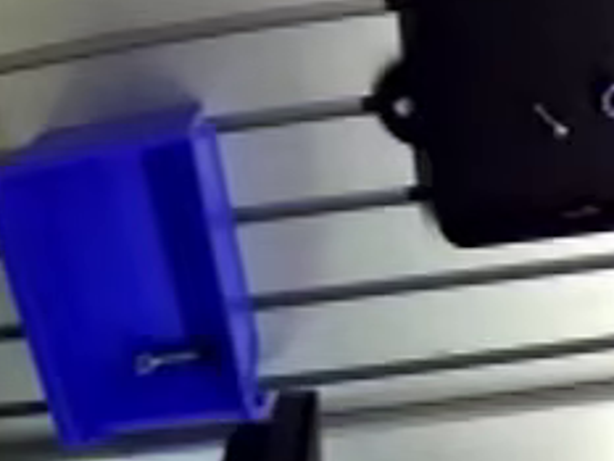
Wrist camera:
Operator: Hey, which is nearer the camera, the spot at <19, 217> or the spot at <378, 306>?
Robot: the spot at <19, 217>
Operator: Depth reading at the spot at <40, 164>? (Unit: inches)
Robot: about 18 inches
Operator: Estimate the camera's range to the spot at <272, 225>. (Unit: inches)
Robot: about 21 inches
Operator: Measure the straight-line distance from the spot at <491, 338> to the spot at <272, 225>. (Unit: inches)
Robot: about 5 inches
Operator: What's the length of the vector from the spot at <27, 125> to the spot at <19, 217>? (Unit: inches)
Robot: about 3 inches
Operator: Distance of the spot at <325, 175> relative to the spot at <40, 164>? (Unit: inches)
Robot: about 6 inches
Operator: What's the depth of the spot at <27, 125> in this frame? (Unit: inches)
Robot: about 20 inches
